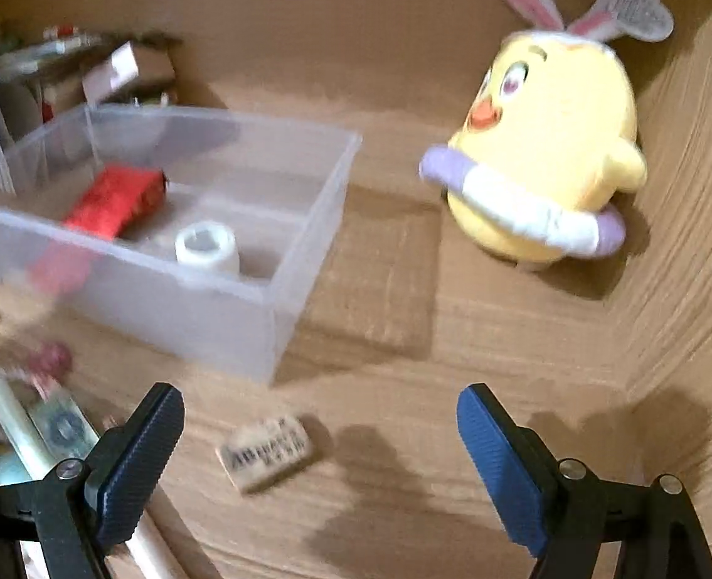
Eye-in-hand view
pixel of the small eraser:
(270, 452)
distance between pixel (281, 491) and pixel (512, 570):
11.4 cm
farther from lens, pixel (433, 24) or the white tube located at (162, 574):
pixel (433, 24)
depth reading for pixel (332, 90):
34.2 cm
